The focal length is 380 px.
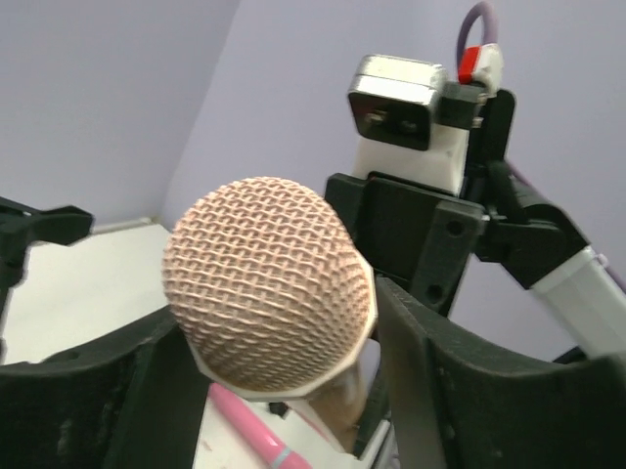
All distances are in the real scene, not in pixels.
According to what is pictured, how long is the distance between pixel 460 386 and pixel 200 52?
858mm

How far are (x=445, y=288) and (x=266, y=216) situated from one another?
12.5cm

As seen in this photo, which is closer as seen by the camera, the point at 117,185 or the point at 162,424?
the point at 162,424

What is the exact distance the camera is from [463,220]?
176 millimetres

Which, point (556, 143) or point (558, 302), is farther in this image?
point (556, 143)

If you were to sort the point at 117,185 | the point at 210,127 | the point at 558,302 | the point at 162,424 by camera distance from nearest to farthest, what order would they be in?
the point at 162,424, the point at 558,302, the point at 117,185, the point at 210,127

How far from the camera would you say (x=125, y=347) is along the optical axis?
0.081 meters

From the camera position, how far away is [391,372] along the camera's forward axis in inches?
4.76

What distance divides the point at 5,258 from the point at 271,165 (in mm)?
575

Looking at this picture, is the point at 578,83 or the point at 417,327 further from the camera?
the point at 578,83

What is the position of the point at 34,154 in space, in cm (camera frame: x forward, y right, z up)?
(62.6, -46.5, 14.0)

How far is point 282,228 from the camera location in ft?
0.267

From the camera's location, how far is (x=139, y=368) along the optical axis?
0.256 ft

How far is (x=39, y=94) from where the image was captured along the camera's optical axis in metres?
0.576

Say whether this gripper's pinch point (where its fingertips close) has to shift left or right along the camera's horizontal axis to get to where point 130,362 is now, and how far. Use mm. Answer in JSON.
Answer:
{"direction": "left", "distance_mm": 30}

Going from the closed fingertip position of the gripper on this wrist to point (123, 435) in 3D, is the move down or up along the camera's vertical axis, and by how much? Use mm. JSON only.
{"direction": "down", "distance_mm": 18}

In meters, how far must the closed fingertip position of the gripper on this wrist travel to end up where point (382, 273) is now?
0.081

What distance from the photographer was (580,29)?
1.851 ft

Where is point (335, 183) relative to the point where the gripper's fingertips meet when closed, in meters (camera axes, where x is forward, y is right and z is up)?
(0.050, 0.016, 0.048)

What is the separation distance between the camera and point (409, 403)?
0.100m

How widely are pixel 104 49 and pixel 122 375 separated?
707 millimetres

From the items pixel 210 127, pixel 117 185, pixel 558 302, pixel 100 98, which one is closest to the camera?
pixel 558 302

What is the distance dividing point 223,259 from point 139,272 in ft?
2.561

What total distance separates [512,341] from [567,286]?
463mm

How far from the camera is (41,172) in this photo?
0.655 m

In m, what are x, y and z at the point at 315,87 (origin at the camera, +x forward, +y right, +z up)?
(0.758, 0.000, 0.301)

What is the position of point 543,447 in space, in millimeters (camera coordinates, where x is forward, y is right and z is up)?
(48, 29, -27)
